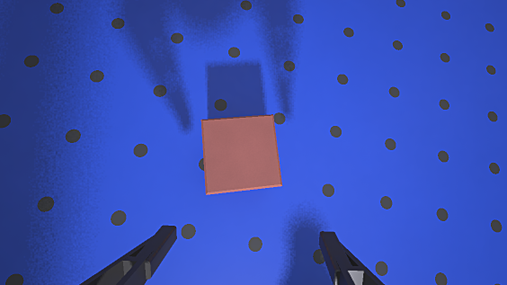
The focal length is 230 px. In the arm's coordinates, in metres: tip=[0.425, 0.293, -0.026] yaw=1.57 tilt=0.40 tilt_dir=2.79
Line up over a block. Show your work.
Block: at (240, 154)
Where the gripper would land: (242, 219)
Offset right in the picture ≈ -0.005 m
Offset up in the picture ≈ 0.048 m
Picture right, in the arm's axes = (cos(yaw), sin(yaw)) = (cos(1.57), sin(1.57)) = (0.001, 1.000)
Picture up, in the arm's axes = (-sin(yaw), cos(yaw)) = (-1.000, 0.001)
Move = offset right · picture right + offset up · picture up = -0.005 · (0.001, 1.000) + 0.048 · (-1.000, 0.001) = (-0.048, -0.005) m
Target = tip + move = (0.425, 0.293) + (-0.048, -0.005) = (0.377, 0.288) m
Distance to move = √((-0.048)² + (-0.005)²) = 0.048 m
Lined up already (within 0.02 m)? 0.048 ≥ 0.02, so no
